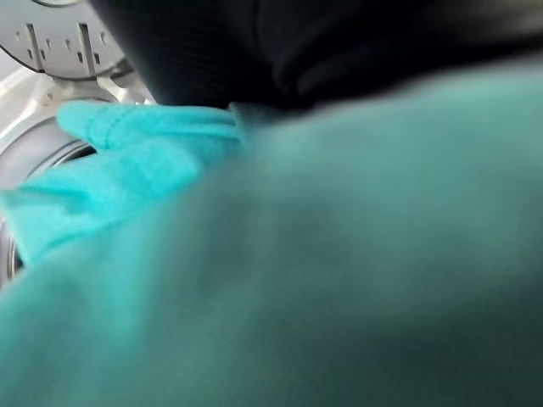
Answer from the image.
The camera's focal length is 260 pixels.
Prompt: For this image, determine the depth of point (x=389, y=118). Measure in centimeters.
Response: About 6.1 centimeters.

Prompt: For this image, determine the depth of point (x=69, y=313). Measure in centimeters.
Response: About 6.6 centimeters.

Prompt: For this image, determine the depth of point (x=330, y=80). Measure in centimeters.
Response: About 6.0 centimeters.

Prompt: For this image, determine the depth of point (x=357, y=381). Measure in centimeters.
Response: About 4.4 centimeters.

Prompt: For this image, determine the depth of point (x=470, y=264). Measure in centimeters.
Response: About 4.9 centimeters.

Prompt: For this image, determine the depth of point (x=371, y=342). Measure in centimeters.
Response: About 4.7 centimeters.

